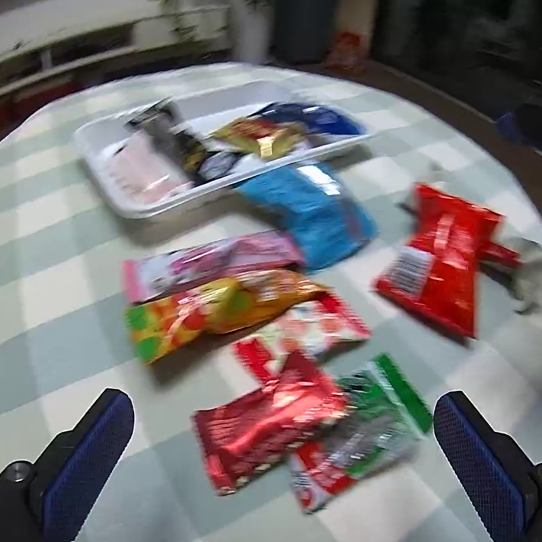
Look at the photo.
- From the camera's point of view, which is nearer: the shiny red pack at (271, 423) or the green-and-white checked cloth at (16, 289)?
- Looks like the shiny red pack.
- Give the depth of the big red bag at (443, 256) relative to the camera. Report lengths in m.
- Looks like 0.236 metres.
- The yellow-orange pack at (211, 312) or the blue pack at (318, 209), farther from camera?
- The blue pack.
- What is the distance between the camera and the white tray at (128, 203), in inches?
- The depth is 10.0 inches.
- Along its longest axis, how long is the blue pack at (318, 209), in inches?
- Around 3.6 inches long.
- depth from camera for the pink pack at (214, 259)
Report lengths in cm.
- Its depth is about 24.3 centimetres.
